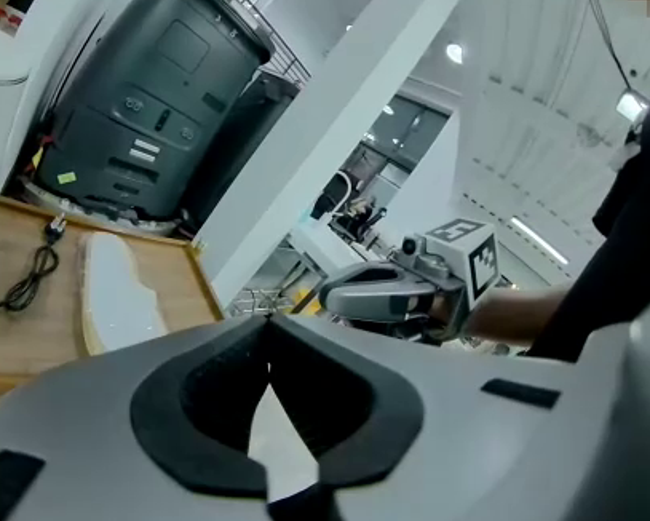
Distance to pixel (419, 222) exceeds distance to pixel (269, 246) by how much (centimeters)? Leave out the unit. 366.0
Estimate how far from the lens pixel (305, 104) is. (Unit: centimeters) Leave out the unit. 75.7
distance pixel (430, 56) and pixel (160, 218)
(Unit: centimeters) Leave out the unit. 562.9
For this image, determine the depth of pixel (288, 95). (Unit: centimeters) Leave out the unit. 96.7
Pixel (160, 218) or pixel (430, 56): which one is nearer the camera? pixel (160, 218)
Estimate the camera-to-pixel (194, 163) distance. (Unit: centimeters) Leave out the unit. 82.0
